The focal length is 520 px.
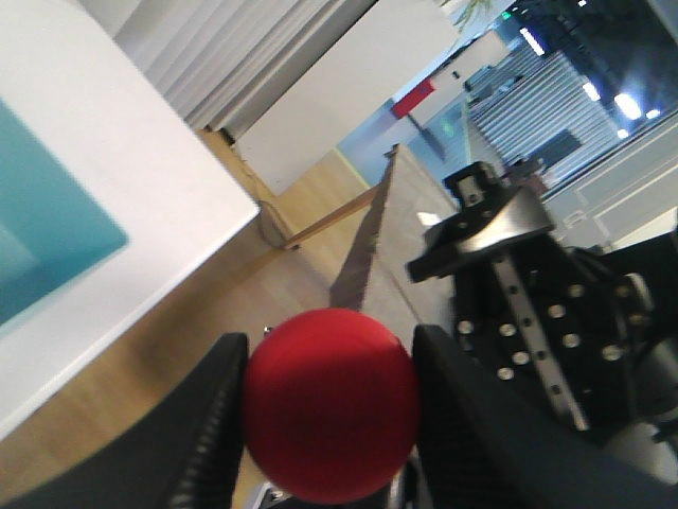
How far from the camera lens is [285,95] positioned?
249.0 centimetres

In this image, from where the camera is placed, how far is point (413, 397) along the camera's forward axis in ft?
0.34

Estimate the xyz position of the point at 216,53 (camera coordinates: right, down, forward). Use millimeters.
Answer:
(-381, -551, 1622)

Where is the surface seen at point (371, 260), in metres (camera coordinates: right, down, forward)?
(0.075, 0.068, 1.215)

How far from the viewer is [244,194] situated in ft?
3.09

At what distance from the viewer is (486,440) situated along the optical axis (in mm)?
76

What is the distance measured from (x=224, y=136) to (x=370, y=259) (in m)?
1.69

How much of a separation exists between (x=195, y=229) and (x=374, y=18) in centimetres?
178.8

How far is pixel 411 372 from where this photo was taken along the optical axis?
0.10 meters

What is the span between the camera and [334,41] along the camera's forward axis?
94.46 inches

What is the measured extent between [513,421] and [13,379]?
49.5 centimetres

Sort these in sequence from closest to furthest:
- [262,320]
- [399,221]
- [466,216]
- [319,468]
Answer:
[319,468], [466,216], [399,221], [262,320]

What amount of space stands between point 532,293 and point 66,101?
689 mm

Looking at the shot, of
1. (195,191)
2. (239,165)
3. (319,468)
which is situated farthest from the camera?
(239,165)

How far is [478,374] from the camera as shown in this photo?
9.4 cm

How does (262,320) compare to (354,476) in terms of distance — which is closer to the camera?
(354,476)

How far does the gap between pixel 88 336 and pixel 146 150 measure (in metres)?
0.35

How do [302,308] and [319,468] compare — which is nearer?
[319,468]

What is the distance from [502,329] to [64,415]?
1331mm

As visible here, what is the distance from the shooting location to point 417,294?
1315mm

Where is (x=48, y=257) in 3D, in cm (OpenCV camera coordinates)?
(-29.6, 2.6, 53.3)

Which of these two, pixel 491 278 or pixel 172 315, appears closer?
pixel 491 278

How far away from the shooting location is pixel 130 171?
28.87 inches
